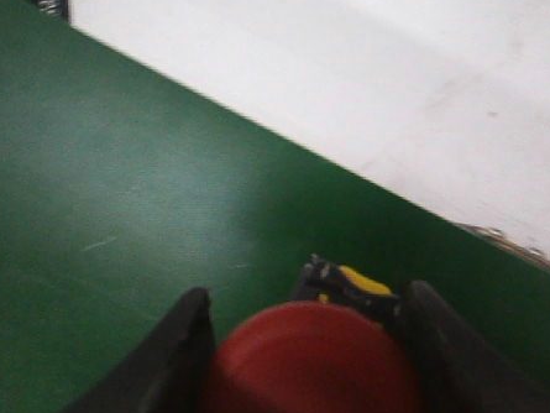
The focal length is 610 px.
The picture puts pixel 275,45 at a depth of 277 millimetres.
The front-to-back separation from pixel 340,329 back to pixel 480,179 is 180 millimetres.
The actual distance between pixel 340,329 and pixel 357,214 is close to 115 millimetres.
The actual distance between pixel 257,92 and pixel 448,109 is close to 88 millimetres.
